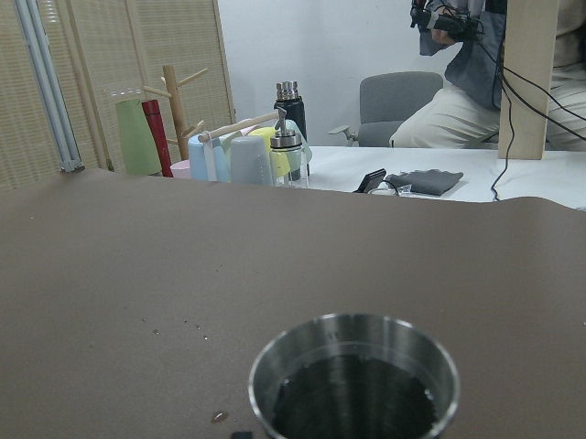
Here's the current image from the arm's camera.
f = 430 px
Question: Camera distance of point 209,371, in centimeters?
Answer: ~27.5cm

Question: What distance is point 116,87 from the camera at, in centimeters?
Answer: ~153.2cm

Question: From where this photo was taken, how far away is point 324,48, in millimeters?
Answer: ~2426mm

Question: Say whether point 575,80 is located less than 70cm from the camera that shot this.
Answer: no

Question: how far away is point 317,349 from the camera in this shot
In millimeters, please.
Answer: ~118mm

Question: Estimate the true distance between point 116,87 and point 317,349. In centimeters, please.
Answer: ~163.8cm

